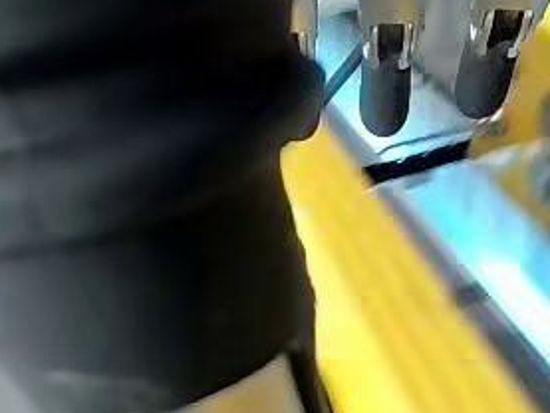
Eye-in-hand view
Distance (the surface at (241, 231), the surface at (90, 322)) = 0.7 in
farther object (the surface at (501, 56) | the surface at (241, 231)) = the surface at (501, 56)
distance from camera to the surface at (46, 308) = 2.6 in
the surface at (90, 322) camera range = 2.6 in
